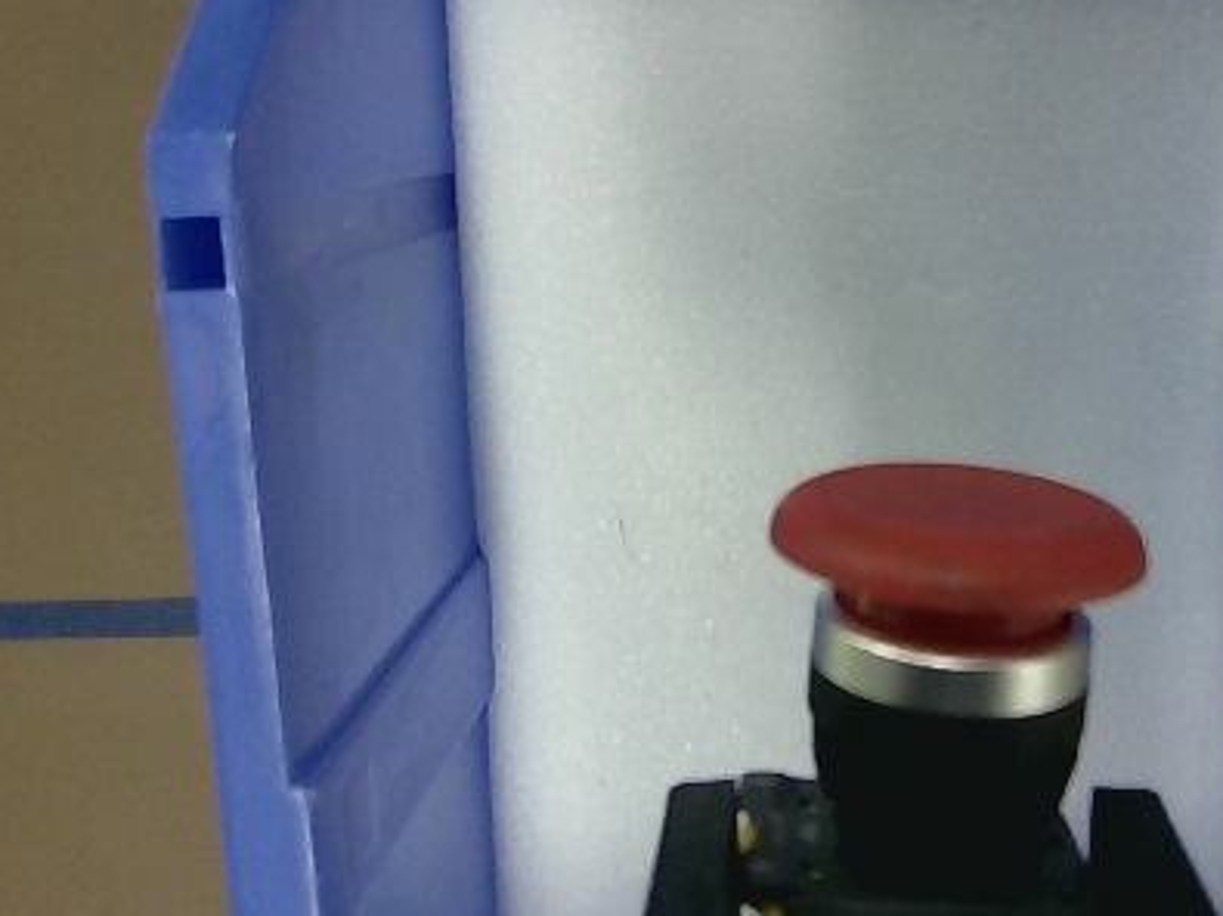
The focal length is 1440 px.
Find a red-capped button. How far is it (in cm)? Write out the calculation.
Position in the image: (942, 555)
Endpoints: (787, 557), (1147, 557)
Apparent size = 1147 - 787 = 360 px
Real size ≈ 3.5 cm
Depth = focal length * real size / apparent size = 1440 * 3.5 / 360 = 14.0 cm
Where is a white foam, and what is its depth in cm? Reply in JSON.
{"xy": [831, 190], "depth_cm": 30.4}
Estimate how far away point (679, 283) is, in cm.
30.7
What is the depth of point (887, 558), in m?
0.13
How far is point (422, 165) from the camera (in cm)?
28.4
